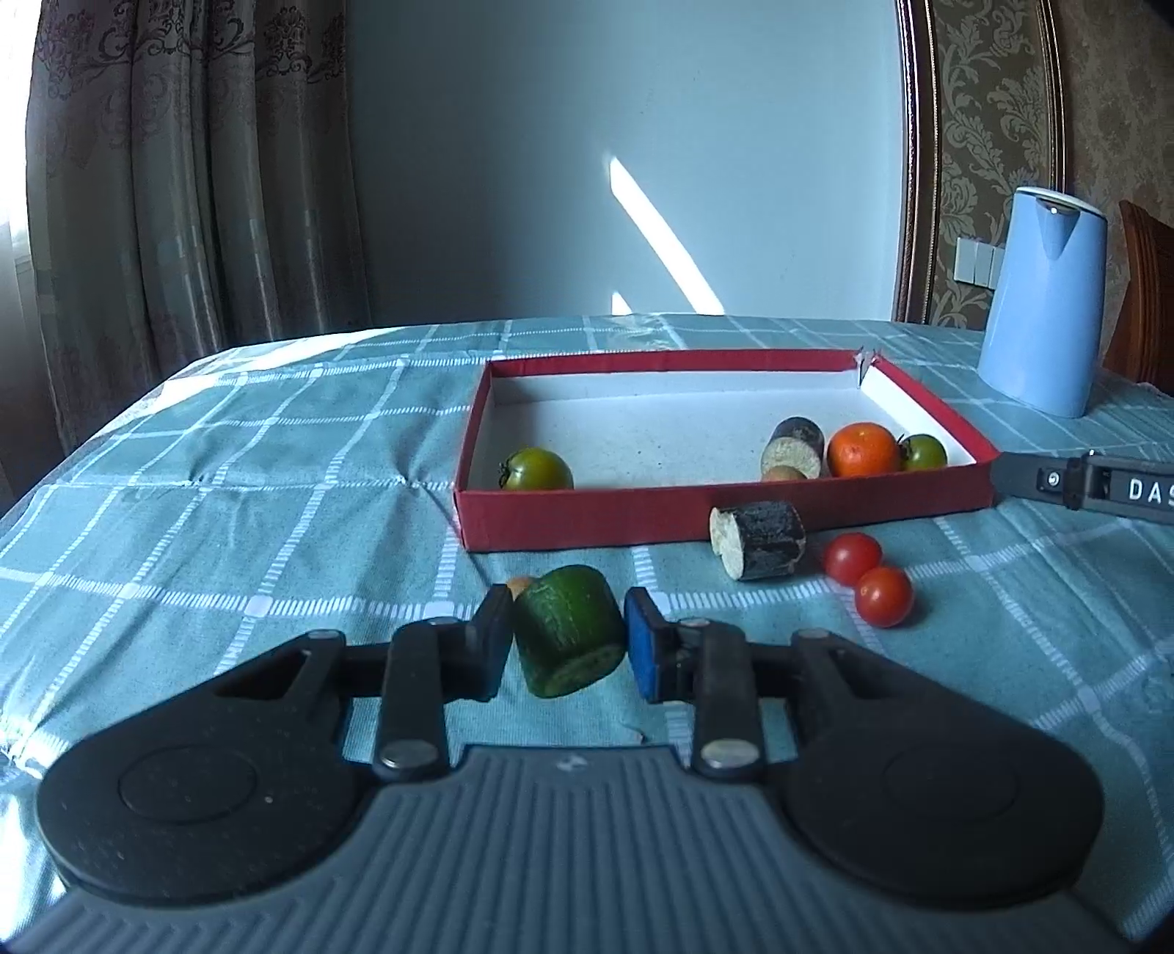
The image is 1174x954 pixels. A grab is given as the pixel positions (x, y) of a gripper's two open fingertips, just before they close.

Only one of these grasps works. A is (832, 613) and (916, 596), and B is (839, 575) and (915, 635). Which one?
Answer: A

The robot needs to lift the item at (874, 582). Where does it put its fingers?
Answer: [[831, 615], [919, 597]]

